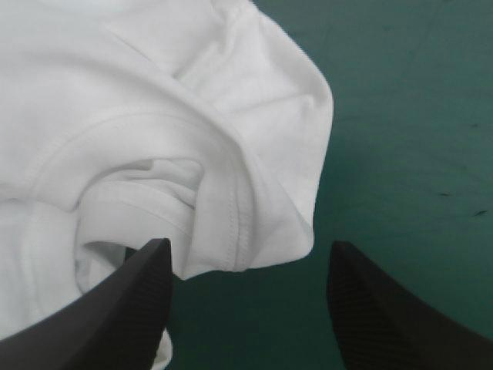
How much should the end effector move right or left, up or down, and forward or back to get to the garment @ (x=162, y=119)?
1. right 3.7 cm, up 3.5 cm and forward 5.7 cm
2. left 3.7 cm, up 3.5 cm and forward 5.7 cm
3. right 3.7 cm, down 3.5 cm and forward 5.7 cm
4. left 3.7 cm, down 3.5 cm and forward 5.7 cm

2. left 3.7 cm, up 3.5 cm and forward 5.7 cm

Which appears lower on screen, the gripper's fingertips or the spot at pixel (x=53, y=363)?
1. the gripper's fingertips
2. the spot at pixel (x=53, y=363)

2. the spot at pixel (x=53, y=363)

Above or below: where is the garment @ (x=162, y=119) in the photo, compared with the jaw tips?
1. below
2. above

2. above

